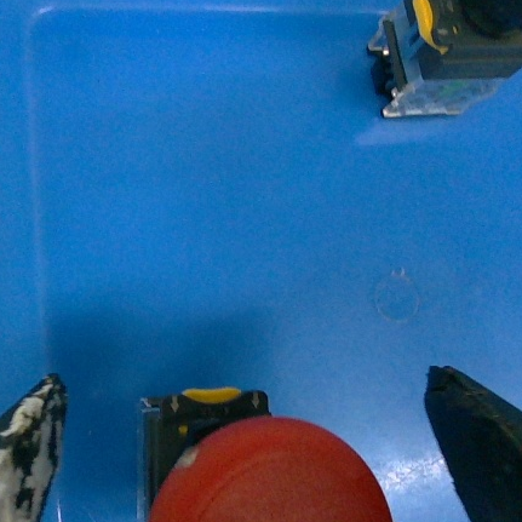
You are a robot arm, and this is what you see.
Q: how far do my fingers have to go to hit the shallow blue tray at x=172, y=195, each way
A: left: 1.9cm / up: 1.6cm / forward: 6.8cm
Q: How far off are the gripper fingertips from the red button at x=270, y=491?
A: 3.0cm
